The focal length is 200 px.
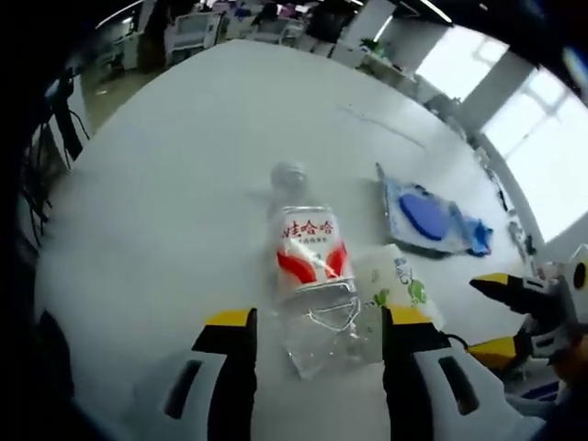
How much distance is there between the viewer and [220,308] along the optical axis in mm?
131

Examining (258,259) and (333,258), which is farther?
(258,259)

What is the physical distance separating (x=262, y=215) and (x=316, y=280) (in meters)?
0.10

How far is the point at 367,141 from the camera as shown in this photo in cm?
32.3

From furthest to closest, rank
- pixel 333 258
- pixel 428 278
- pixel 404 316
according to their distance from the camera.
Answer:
pixel 428 278 → pixel 333 258 → pixel 404 316

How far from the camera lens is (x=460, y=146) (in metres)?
0.78

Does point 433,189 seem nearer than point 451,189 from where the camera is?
Yes

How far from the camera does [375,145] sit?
0.33 m

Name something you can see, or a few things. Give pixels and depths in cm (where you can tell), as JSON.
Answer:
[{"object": "clear plastic bottle", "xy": [312, 276]}, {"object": "white desk", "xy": [165, 202], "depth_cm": 14.9}, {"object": "white paper cup", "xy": [395, 280], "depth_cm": 13.3}]

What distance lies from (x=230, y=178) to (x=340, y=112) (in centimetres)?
28.3

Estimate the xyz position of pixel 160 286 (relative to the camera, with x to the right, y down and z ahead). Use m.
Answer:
(-0.124, 0.048, 0.118)

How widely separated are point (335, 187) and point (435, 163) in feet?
1.20

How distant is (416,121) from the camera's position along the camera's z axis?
1.848 ft

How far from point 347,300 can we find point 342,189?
15.0 cm

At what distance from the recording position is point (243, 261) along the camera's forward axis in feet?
0.51

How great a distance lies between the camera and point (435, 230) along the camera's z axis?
25.2 centimetres

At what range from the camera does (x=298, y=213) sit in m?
0.13

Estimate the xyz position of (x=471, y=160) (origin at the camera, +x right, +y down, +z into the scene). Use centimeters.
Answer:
(86.3, -36.3, 75.1)
